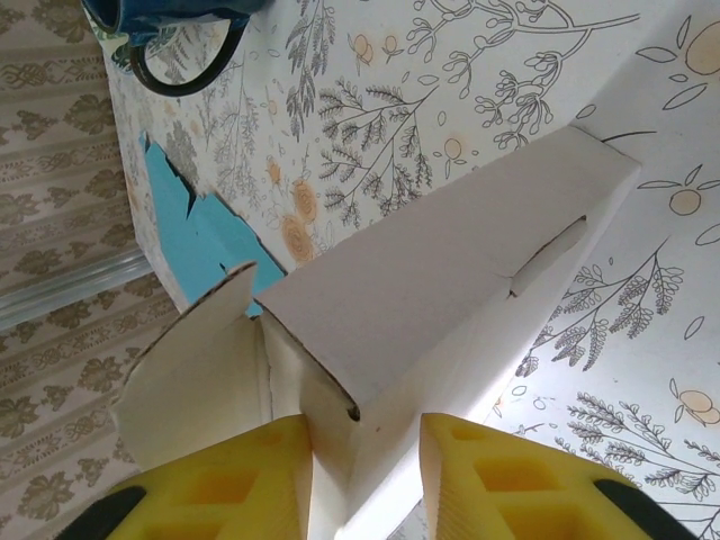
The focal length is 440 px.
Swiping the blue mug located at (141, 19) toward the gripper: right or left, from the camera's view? right
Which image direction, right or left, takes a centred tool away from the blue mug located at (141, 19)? right
